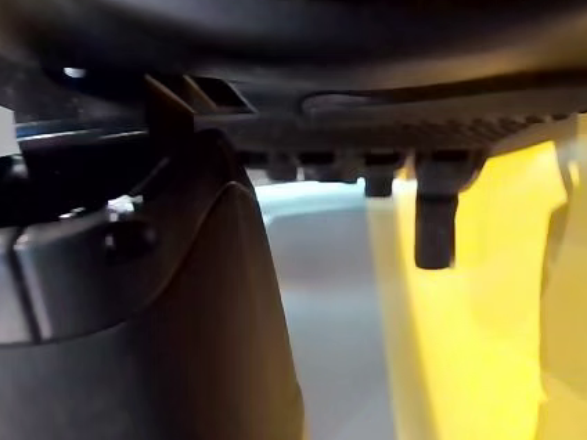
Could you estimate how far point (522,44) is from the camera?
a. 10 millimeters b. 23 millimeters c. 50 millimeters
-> c
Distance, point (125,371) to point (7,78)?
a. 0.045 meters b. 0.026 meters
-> a
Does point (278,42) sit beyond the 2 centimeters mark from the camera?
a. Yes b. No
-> a
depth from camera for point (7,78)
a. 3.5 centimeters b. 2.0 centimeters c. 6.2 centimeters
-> c
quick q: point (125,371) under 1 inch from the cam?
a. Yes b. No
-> b
